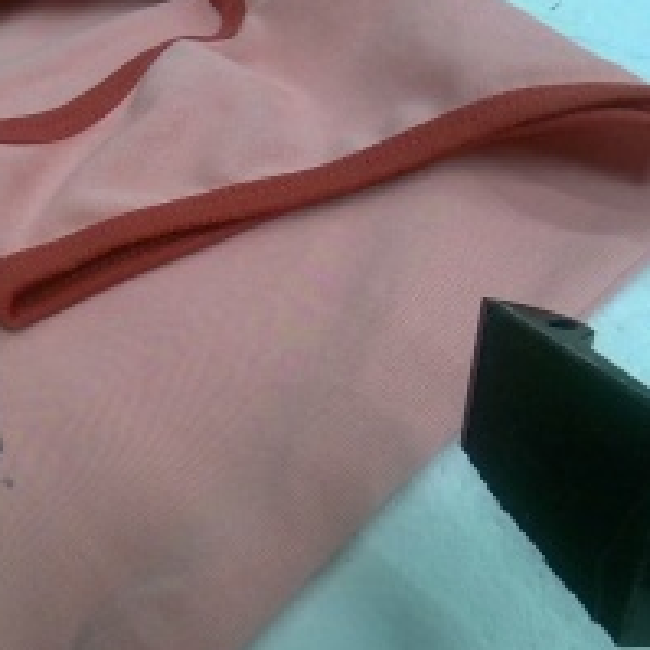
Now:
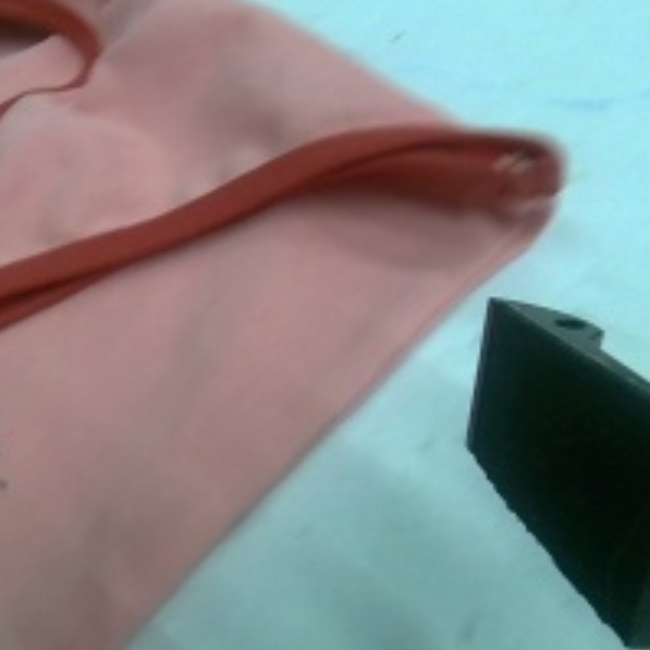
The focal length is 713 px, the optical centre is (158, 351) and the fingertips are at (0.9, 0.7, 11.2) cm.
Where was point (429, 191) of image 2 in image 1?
[606, 156]
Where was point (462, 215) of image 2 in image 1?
[644, 182]
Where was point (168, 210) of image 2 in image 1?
[332, 160]
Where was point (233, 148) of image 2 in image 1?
[401, 101]
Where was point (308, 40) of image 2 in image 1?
out of view
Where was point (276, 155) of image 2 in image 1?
[449, 108]
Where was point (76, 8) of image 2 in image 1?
out of view
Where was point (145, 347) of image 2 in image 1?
[315, 291]
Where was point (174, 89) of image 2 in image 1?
[333, 42]
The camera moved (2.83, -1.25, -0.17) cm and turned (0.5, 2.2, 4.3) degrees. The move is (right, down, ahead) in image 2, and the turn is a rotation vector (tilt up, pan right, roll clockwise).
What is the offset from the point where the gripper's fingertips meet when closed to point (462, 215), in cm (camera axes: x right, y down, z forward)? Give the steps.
Match in image 1: (644, 182)
Lens distortion: small
Corrected for the turn = (644, 182) rotated by (-0.5, -2.2, -4.3) degrees = (591, 159)
Disparity in x = 591 - 462 = 129 px
Pixels from centre = 591 - 158 = 433 px
Depth = (focal length * move right - pixels from centre * move ahead) / disparity = (713 * 2.83 - 433 * (-0.17)) / 129 = (2017.79 - (-73.61)) / 129 = 2091.4 / 129 = 16.2 cm
Right of the camera = (x - centre x) * depth / focal length = (462 - 158) * 16.2 / 713 = 6.9 cm
Down from the camera = (y - centre y) * depth / focal length = (215 - 351) * 16.2 / 713 = -3.1 cm
Offset = (right, down, depth) - fingertips = (6.9, -3.1, 16.2) - (0.9, 0.7, 11.2) = (6.0, -3.8, 5.0) cm
Between the fingers? no
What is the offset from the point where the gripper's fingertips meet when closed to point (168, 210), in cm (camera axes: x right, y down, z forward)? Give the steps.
Match in image 1: (332, 160)
Lens distortion: small
Corrected for the turn = (332, 160) rotated by (-0.5, -2.2, -4.3) degrees = (289, 157)
Disparity in x = 289 - 168 = 121 px
Pixels from centre = 289 - 158 = 131 px
Depth = (focal length * move right - pixels from centre * move ahead) / disparity = (713 * 2.83 - 131 * (-0.17)) / 121 = (2017.79 - (-22.27)) / 121 = 2040.06 / 121 = 16.9 cm
Right of the camera = (x - centre x) * depth / focal length = (168 - 158) * 16.9 / 713 = 0.2 cm
Down from the camera = (y - centre y) * depth / focal length = (210 - 351) * 16.9 / 713 = -3.3 cm
Offset = (right, down, depth) - fingertips = (0.2, -3.3, 16.9) - (0.9, 0.7, 11.2) = (-0.7, -4.0, 5.7) cm
Between the fingers? no
